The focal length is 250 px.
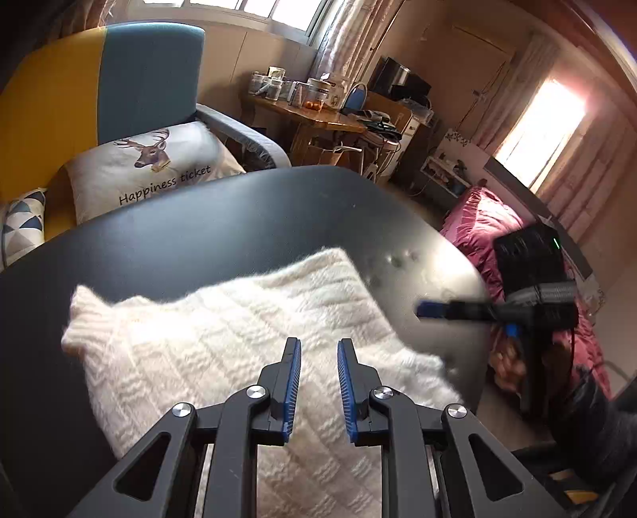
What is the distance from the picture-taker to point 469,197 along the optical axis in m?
1.508

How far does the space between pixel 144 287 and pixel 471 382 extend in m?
0.449

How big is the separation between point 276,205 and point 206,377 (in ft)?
1.063

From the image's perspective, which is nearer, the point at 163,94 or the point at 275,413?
the point at 275,413

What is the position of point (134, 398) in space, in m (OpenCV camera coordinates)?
(-0.105, 0.068, 0.099)

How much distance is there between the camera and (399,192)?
204.1 cm

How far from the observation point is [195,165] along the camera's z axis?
560 mm

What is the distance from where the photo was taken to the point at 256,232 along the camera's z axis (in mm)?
334

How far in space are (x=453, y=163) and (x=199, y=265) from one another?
7.949 feet

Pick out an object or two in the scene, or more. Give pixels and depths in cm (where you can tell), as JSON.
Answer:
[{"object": "white knitted sweater", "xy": [239, 339]}, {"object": "black padded table", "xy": [199, 239], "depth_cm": 28.6}, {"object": "deer cushion", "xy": [151, 167], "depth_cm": 46.8}, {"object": "cluttered wooden desk", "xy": [311, 116], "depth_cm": 87.2}]

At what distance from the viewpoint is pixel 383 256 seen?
1.334 feet

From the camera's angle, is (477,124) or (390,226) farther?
(477,124)

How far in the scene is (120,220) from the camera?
0.818 ft

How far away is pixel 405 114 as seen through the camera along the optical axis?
57.55 inches

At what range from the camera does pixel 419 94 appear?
157.5 centimetres

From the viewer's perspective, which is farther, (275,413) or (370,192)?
(370,192)

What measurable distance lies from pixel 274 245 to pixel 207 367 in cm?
22.4

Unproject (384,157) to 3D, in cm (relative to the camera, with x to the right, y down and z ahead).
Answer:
(46.9, -85.1, 154.1)
